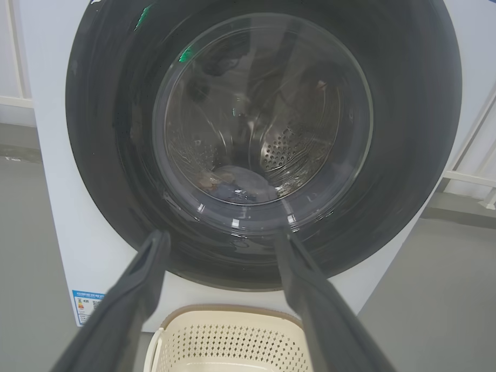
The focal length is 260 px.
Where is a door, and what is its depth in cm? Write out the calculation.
Position in the image: (110, 135)
Endpoints: (70, 145), (451, 145)
Size in the image = 451 - 70 = 381 px
Physical size ≈ 44.1 cm
Distance from the camera = focal length × physical size / size in the image = 260 × 44.1 / 381 = 30.1 cm
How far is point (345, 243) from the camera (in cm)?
37.7
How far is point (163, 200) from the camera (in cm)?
37.0
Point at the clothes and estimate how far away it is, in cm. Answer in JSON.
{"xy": [237, 184], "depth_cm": 40.6}
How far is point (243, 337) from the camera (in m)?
0.502
